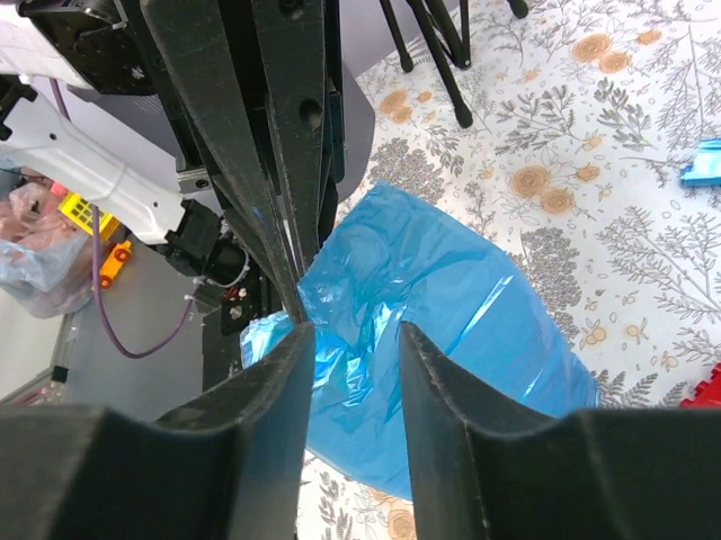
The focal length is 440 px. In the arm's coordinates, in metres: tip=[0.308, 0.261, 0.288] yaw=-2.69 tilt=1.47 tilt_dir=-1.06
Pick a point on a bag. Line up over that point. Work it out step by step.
Bag: pixel (399, 261)
Going straight down, the gripper lands at: (363, 336)
Offset right in the picture ≈ 0.015 m
Offset up in the picture ≈ 0.024 m
Picture right, in the arm's axes = (cos(yaw), sin(yaw)) = (cos(-2.69), sin(-2.69)) = (-0.900, -0.436)
Picture up, in the arm's axes = (-sin(yaw), cos(yaw)) = (0.436, -0.900)
Move = offset right × picture right + offset up × picture up = 0.015 × (-0.900, -0.436) + 0.024 × (0.436, -0.900) = (-0.003, -0.028) m
New position = tip + move = (0.308, 0.261) + (-0.003, -0.028) = (0.305, 0.233) m
Distance to move = √((-0.003)² + (-0.028)²) = 0.028 m
Lined up before the move (within 0.02 m)? 0.028 ≥ 0.02, so no
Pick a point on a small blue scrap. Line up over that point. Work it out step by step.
Small blue scrap: pixel (702, 173)
Going straight down, the gripper lands at: (363, 336)
Offset right in the picture ≈ 0.175 m
Offset up in the picture ≈ 0.196 m
Picture right, in the arm's axes = (cos(yaw), sin(yaw)) = (cos(-2.69), sin(-2.69)) = (-0.900, -0.436)
Picture up, in the arm's axes = (-sin(yaw), cos(yaw)) = (0.436, -0.900)
Move = offset right × picture right + offset up × picture up = 0.175 × (-0.900, -0.436) + 0.196 × (0.436, -0.900) = (-0.072, -0.253) m
New position = tip + move = (0.308, 0.261) + (-0.072, -0.253) = (0.236, 0.008) m
Distance to move = √((-0.072)² + (-0.253)²) = 0.263 m
Lined up before the move (within 0.02 m)? 0.263 ≥ 0.02, so no
